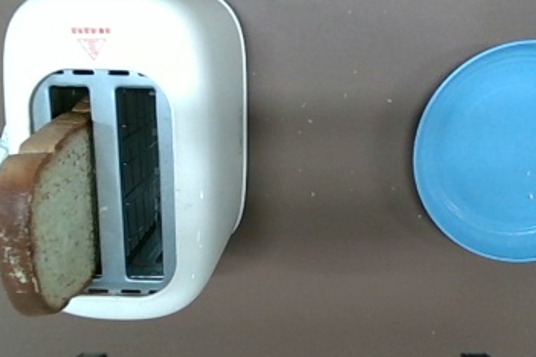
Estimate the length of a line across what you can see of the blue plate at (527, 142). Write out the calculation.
Physical size ≈ 19.7 cm
Opposite edges: (527, 41), (527, 260)
Size in the image = 260 - 41 = 219 px
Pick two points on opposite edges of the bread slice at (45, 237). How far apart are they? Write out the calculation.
Physical size ≈ 10.4 cm
Opposite edges: (40, 129), (50, 312)
Size in the image = sqrt((50 - 40)^2 + (312 - 129)^2) = 183 px
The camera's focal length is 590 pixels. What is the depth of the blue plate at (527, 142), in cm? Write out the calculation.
Depth = focal length * physical size / size in the image = 590 * 19.7 / 219 = 53.1 cm
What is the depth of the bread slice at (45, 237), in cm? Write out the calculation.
Depth = focal length * physical size / size in the image = 590 * 10.4 / 183 = 33.5 cm
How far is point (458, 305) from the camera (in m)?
0.571
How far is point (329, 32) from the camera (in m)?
0.512
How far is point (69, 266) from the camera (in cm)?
35.4
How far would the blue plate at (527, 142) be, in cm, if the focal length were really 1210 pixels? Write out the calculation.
Depth = focal length * physical size / size in the image = 1210 * 19.7 / 219 = 108.8 cm
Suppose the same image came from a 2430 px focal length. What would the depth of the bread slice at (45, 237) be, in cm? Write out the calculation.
Depth = focal length * physical size / size in the image = 2430 * 10.4 / 183 = 138.1 cm
